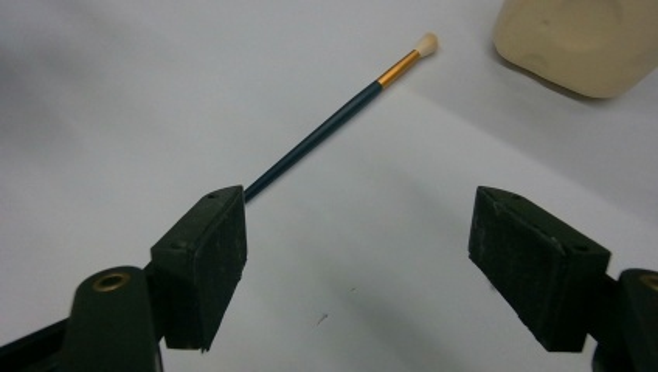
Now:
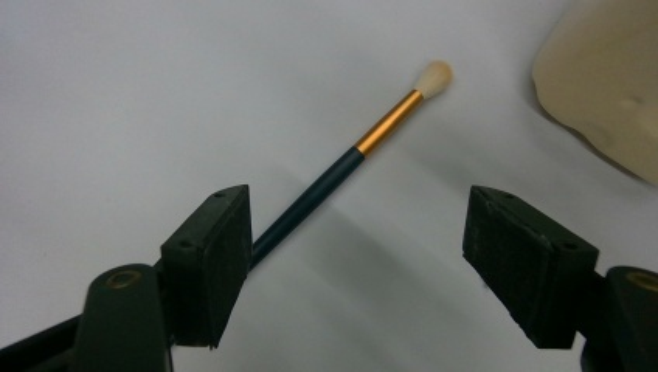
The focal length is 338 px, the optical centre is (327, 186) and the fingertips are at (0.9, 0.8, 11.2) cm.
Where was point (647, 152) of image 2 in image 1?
[569, 64]
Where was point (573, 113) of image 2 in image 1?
[517, 49]
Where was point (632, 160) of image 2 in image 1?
[565, 76]
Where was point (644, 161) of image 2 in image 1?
[572, 74]
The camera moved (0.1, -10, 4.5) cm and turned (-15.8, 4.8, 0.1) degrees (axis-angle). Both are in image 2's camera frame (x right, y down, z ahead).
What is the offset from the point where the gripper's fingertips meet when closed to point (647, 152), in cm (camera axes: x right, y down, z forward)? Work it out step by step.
Match in image 1: (569, 64)
Lens distortion: small
With the camera's turn undone = (569, 64) rotated by (15.8, -4.8, -0.1) degrees = (560, -45)
Disparity in y = -45 - 152 = -197 px
Pixels from centre = -45 - 186 = -231 px
Depth = (focal length * move down - pixels from centre * move ahead) / disparity = (338 * (-10) - (-231) * 4.5) / (-197) = (-3380 - (-1039.5)) / (-197) = -2340.5 / (-197) = 11.9 cm
Right of the camera = (x - centre x) * depth / focal length = (647 - 327) * 11.9 / 338 = 11.3 cm
Down from the camera = (y - centre y) * depth / focal length = (152 - 186) * 11.9 / 338 = -1.2 cm
From the fingertips = (right, down, depth) - fingertips = (11.3, -1.2, 11.9) - (0.9, 0.8, 11.2) = (10.4, -2.0, 0.7) cm
Would the fingertips close on that exact spot? no
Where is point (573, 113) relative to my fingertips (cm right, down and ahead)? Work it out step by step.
Match in image 1: (517, 49)
Lens distortion: small
With the camera's turn undone = (517, 49) rotated by (15.8, -4.8, -0.1) degrees = (509, -67)
Disparity in y = -67 - 113 = -180 px
Pixels from centre = -67 - 186 = -253 px
Depth = (focal length * move down - pixels from centre * move ahead) / disparity = (338 * (-10) - (-253) * 4.5) / (-180) = (-3380 - (-1138.5)) / (-180) = -2241.5 / (-180) = 12.5 cm
Right of the camera = (x - centre x) * depth / focal length = (573 - 327) * 12.5 / 338 = 9.1 cm
Down from the camera = (y - centre y) * depth / focal length = (113 - 186) * 12.5 / 338 = -2.7 cm
From the fingertips = (right, down, depth) - fingertips = (9.1, -2.7, 12.5) - (0.9, 0.8, 11.2) = (8.2, -3.5, 1.3) cm
Would the fingertips close on that exact spot? no
